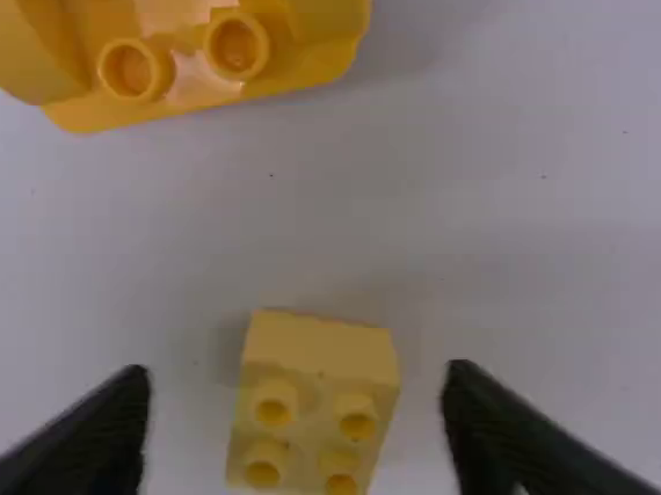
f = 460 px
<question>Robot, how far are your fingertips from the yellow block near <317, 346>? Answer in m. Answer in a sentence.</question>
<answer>The gap between the jaw tips and the yellow block near <317, 346> is about 0.010 m.</answer>
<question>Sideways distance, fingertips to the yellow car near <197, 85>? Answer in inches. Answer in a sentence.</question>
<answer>The sideways correction needed to align the end effector with the yellow car near <197, 85> is 0.6 in left.</answer>
